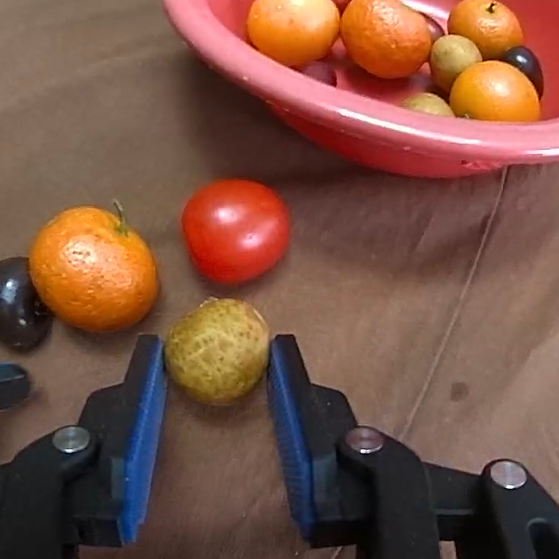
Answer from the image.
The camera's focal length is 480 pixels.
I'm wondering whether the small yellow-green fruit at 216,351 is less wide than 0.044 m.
Yes
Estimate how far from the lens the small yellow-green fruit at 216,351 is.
It's 0.110 m away.
